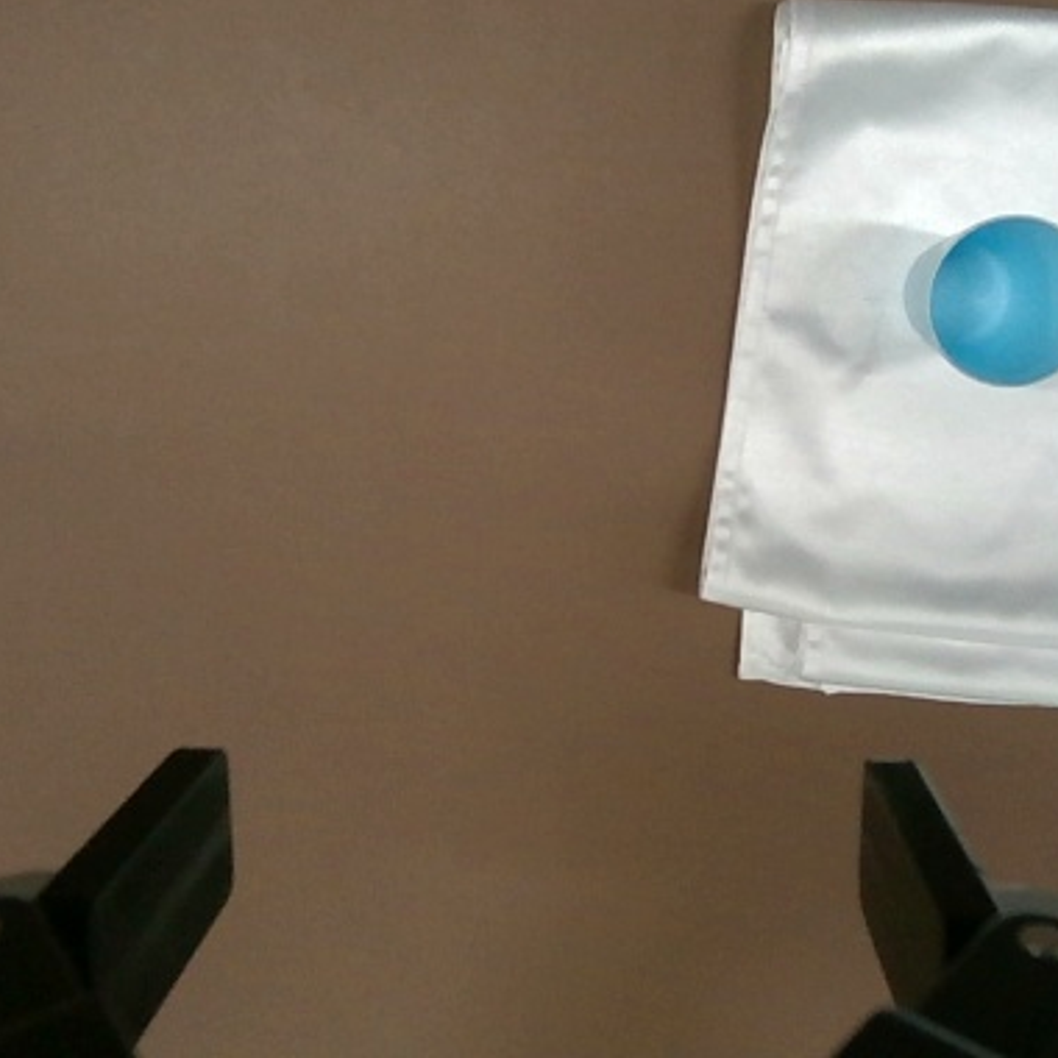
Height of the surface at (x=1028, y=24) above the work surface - 1.7 cm.
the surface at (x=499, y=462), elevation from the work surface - 0.0 cm.
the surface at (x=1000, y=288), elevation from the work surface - 8.9 cm.
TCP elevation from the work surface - 40.7 cm.
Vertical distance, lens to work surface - 56.2 cm.
